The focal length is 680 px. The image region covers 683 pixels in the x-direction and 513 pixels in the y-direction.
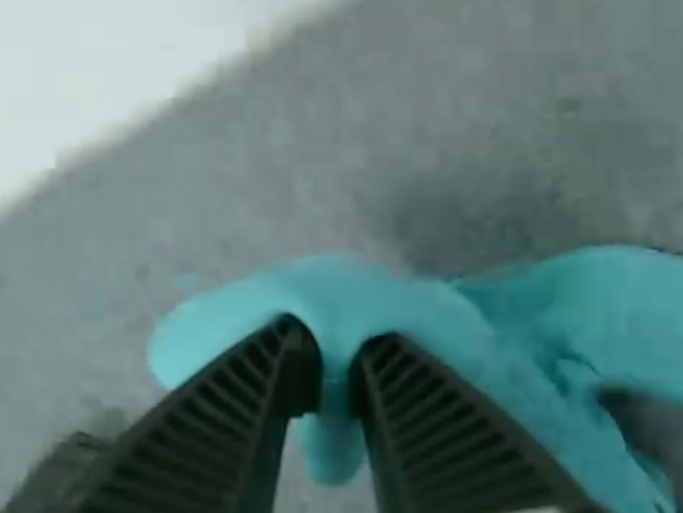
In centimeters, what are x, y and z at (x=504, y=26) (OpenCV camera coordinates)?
(8.7, -12.2, 35.3)

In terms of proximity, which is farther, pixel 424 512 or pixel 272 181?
pixel 272 181

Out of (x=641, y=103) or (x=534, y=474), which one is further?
(x=641, y=103)

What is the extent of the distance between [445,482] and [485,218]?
258 millimetres

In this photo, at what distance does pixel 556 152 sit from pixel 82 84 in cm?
26.6

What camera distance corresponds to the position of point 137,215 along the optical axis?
371 millimetres

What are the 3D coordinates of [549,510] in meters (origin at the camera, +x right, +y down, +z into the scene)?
(0.024, 0.030, 0.081)

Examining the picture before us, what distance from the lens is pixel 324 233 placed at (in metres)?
0.352

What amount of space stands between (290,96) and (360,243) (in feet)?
0.304

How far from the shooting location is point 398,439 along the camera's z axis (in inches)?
3.90

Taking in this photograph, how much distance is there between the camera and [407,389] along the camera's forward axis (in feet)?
0.359

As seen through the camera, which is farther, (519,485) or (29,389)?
(29,389)

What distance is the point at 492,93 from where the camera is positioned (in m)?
0.347

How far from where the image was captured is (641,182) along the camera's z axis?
323mm

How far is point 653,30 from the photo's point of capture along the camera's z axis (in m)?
0.335

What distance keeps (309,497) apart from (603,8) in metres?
0.287

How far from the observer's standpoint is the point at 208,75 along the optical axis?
14.90 inches

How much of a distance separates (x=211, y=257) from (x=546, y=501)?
0.292m

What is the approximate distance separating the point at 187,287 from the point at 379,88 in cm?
14.7

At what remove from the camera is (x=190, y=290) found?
35.8cm

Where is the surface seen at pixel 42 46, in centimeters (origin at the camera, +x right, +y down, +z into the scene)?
(-17.4, -12.2, 39.2)
